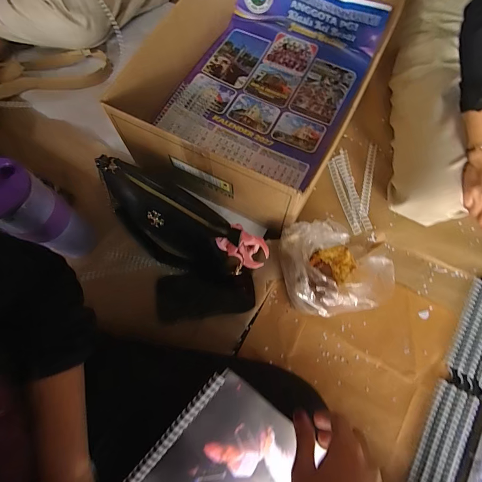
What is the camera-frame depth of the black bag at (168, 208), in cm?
52.3
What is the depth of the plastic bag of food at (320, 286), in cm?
52.4
